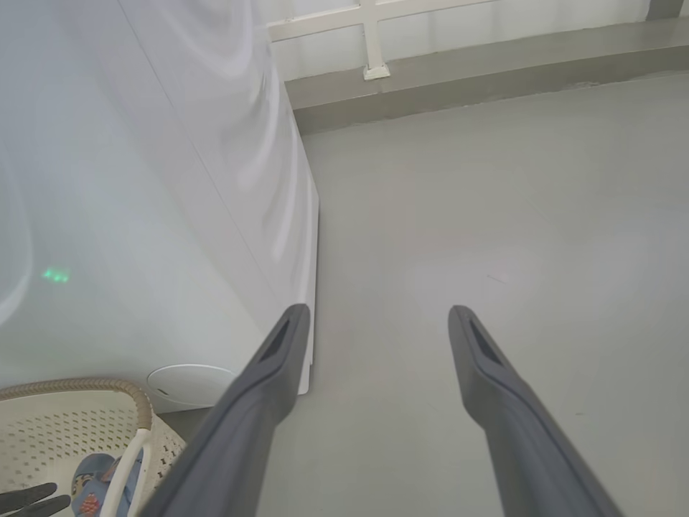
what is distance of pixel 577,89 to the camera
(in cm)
95.8 cm
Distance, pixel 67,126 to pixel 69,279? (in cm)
13.5 cm
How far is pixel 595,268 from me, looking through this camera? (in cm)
51.9 cm
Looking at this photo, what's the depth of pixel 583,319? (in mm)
460 mm
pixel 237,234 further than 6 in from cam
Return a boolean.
True
